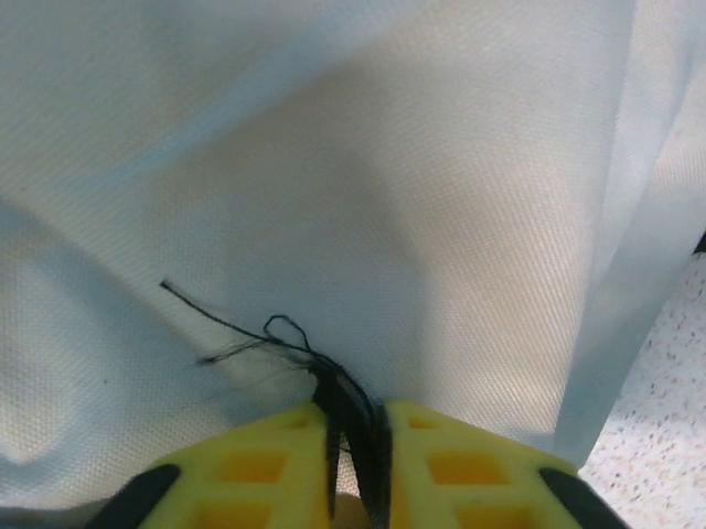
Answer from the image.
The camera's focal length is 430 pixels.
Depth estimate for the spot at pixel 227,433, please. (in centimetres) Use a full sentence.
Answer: The range from the camera to the spot at pixel 227,433 is 7.3 centimetres.
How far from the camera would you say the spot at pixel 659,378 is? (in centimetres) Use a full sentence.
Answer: The z-distance from the camera to the spot at pixel 659,378 is 20.6 centimetres.
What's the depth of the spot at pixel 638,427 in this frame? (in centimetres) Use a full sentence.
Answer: The distance between the lens and the spot at pixel 638,427 is 20.8 centimetres.
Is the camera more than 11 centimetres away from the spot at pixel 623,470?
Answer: Yes.
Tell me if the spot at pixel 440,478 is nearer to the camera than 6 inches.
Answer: Yes.
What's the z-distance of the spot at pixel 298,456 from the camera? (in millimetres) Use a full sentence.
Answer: The depth of the spot at pixel 298,456 is 66 millimetres.
